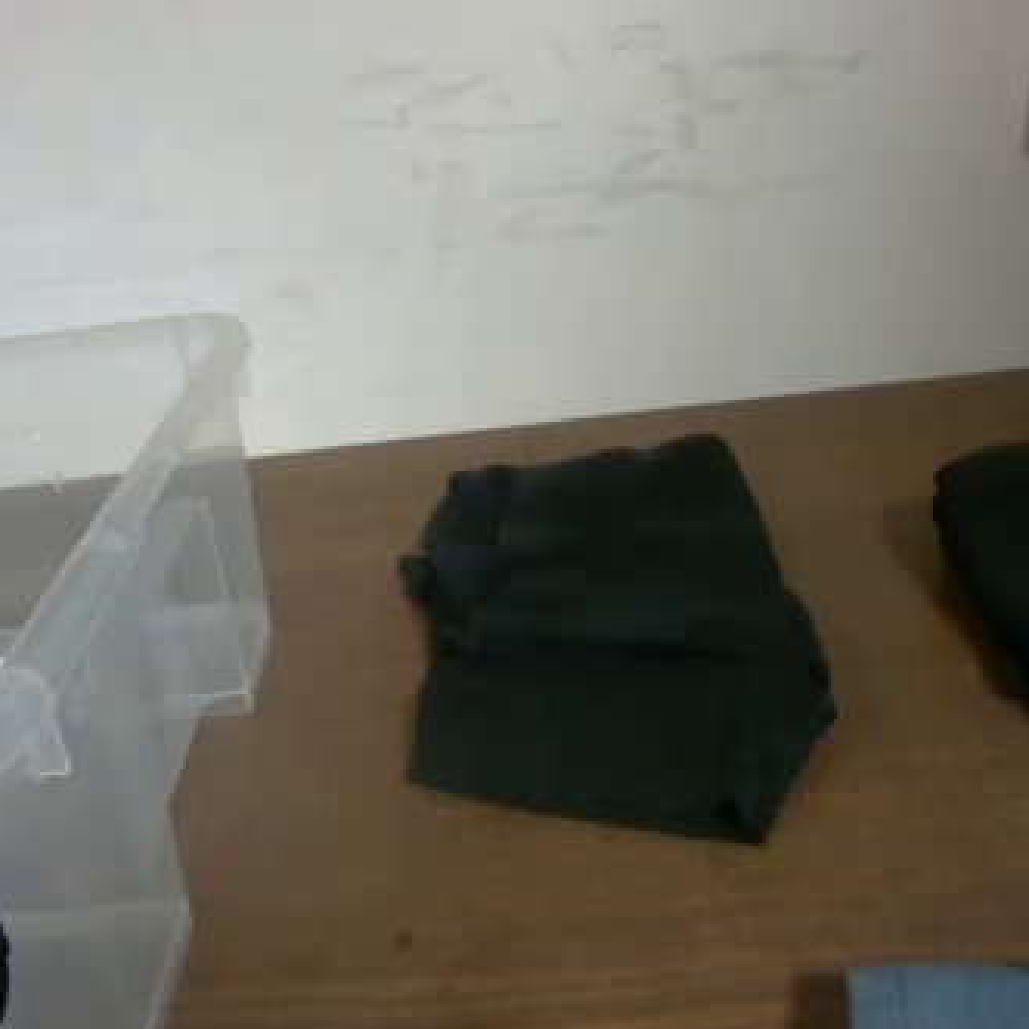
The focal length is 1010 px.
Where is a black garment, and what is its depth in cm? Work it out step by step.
Location: (627, 680)
Opposite edges: (436, 652), (817, 635)
Apparent size = sqrt((817 - 436)^2 + (652 - 635)^2) = 381 px
Actual size: about 14.2 cm
Distance = focal length * actual size / apparent size = 1010 * 14.2 / 381 = 37.6 cm
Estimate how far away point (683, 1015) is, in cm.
26.7
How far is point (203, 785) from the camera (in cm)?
36.5
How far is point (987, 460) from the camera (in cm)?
44.4
